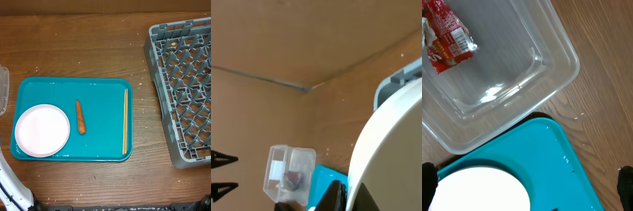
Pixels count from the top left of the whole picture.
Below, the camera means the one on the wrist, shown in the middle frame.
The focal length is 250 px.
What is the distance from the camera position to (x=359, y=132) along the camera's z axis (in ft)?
1.93

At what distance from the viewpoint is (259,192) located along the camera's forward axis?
46.33 inches

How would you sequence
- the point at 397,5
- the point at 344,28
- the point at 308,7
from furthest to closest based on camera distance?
the point at 344,28 → the point at 308,7 → the point at 397,5

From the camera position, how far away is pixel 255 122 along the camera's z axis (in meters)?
1.21

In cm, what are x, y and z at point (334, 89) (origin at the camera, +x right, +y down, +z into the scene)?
(6.0, -5.3, 82.0)

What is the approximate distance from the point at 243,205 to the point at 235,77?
0.58 meters

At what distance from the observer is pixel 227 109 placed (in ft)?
3.88

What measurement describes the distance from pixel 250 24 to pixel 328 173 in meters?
0.43

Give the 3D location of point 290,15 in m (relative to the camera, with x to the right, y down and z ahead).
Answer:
(-0.049, -0.173, 0.487)

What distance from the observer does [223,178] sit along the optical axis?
3.713 ft

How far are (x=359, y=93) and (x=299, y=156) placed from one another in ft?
1.43

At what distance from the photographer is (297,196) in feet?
3.04

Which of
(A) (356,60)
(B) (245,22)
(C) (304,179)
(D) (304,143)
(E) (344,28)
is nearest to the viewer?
(E) (344,28)

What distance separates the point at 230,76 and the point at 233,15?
70.3 centimetres

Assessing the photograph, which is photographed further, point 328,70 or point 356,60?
point 328,70

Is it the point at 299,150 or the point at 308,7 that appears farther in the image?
the point at 299,150

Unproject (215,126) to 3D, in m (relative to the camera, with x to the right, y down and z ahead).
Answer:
(-0.442, 0.091, 1.159)

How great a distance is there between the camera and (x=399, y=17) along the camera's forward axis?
41.6cm

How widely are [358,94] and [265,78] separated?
0.62m

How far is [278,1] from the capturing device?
442mm

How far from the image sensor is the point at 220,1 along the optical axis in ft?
1.59

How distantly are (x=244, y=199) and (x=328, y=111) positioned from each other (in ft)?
2.06
